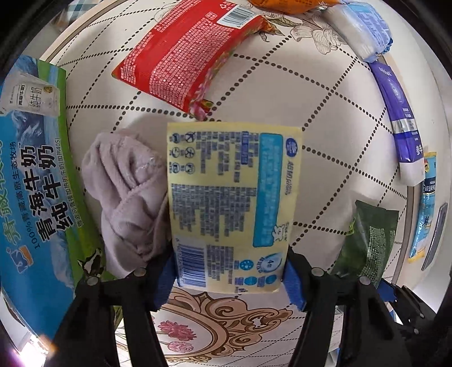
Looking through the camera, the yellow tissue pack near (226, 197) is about 7.9 centimetres away.
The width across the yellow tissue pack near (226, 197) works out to 6.2 centimetres.
